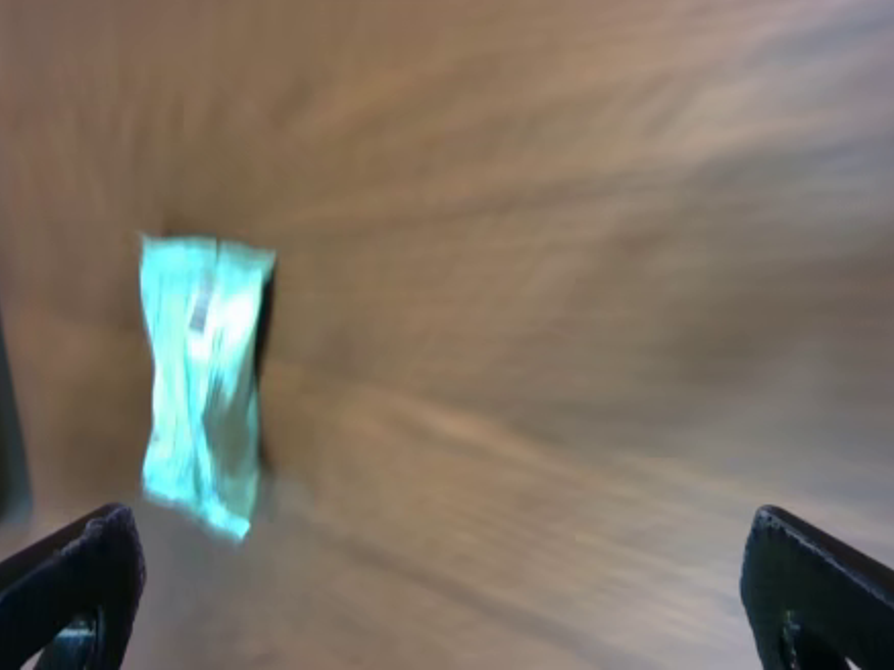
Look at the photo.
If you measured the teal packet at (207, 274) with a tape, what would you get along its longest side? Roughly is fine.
14 cm.
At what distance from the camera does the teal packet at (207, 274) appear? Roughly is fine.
32 cm.
